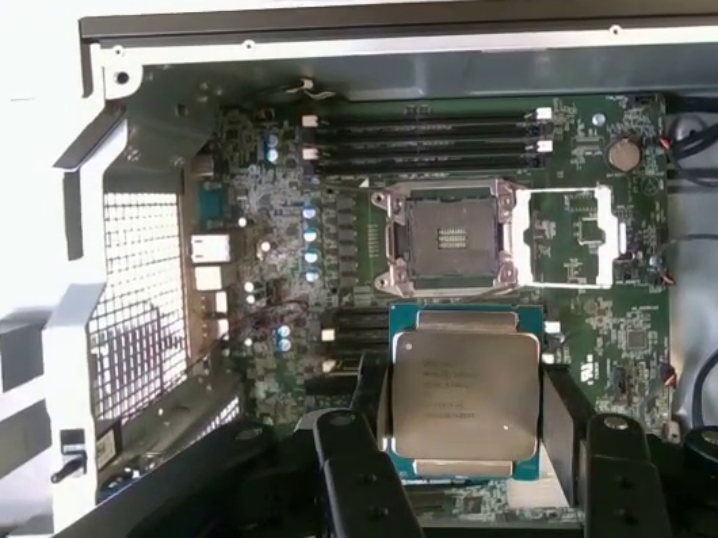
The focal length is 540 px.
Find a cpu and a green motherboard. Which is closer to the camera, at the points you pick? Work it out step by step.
Cpu: pixel (462, 395), depth ≈ 15.7 cm
Green motherboard: pixel (260, 240), depth ≈ 34.9 cm
Depths: 15.7 < 34.9
Answer: cpu
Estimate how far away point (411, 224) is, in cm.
35.1
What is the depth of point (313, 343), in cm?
35.5
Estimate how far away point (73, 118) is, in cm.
20.4
